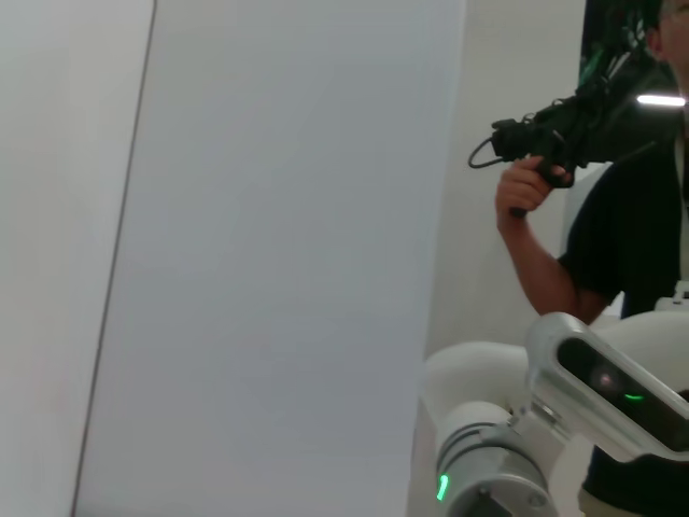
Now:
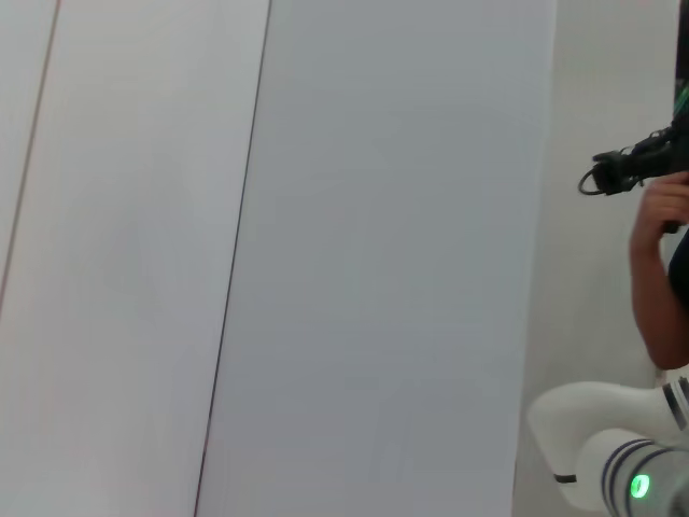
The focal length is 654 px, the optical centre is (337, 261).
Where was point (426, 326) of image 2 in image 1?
[330, 293]
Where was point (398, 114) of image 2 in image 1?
[303, 67]
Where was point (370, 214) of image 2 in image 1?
[273, 174]
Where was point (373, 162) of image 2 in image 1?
[275, 117]
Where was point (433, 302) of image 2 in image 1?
[337, 267]
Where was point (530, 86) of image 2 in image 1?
[439, 44]
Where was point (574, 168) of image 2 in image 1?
[480, 137]
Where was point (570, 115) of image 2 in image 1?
[477, 84]
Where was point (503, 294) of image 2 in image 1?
[408, 259]
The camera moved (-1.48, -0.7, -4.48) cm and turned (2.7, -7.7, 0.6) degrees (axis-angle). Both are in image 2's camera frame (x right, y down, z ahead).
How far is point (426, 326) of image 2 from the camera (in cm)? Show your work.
Same point in image 1: (330, 293)
Lens distortion: small
Corrected for the turn = (330, 293) rotated by (-2.7, 7.7, -0.6) degrees = (419, 324)
Disparity in x = 419 − 426 = -7 px, too small to triangulate
Depth by eye ≈ 83.3 cm
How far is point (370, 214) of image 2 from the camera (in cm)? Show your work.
Same point in image 1: (273, 174)
Lens distortion: small
Corrected for the turn = (273, 174) rotated by (-2.7, 7.7, -0.6) degrees = (360, 206)
Disparity in x = 360 − 370 = -10 px
Pixels from centre = 360 − 337 = 23 px
Depth = (focal length × move right − pixels from centre × move ahead) ÷ disparity = (654 × (-1.48) − 23 × (-4.48)) ÷ (-10) = (-967.92 − (-103.04)) ÷ (-10) = -864.88 ÷ (-10) = 86.5 cm
